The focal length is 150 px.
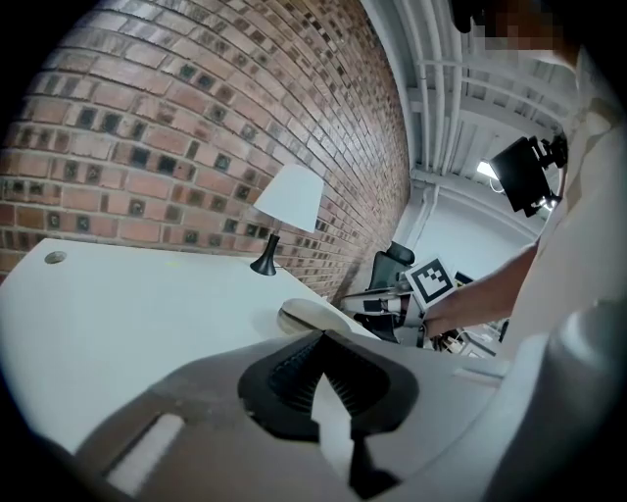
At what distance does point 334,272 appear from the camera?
4.129 feet

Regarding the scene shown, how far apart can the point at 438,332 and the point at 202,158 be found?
2.138 feet

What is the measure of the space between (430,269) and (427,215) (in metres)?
2.869

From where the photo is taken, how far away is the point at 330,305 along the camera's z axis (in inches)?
18.67

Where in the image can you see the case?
(312,317)

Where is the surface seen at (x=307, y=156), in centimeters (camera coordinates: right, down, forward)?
(-4.1, -40.8, 55.4)

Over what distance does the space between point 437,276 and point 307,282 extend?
2.828 feet

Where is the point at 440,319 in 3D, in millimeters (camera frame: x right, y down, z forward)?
(197, 105, 184)

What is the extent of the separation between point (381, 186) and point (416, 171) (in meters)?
1.389

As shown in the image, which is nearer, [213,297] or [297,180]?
[213,297]

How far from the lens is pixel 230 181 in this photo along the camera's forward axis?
0.393m

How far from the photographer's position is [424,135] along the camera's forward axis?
1.252m

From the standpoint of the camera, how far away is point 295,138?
1.562 feet

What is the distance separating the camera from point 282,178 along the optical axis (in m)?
0.391

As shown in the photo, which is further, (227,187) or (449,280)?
(227,187)

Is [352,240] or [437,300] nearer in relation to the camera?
[437,300]

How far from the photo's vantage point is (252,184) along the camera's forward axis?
0.450m

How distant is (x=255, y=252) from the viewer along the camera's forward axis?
0.577 meters
